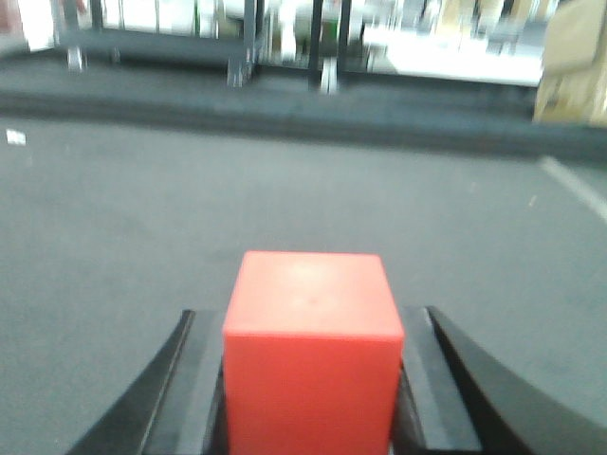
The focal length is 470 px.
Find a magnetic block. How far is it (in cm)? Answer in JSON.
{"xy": [315, 334], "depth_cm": 8.3}
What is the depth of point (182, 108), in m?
0.953
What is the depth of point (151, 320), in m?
0.458
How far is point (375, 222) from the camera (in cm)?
67.3
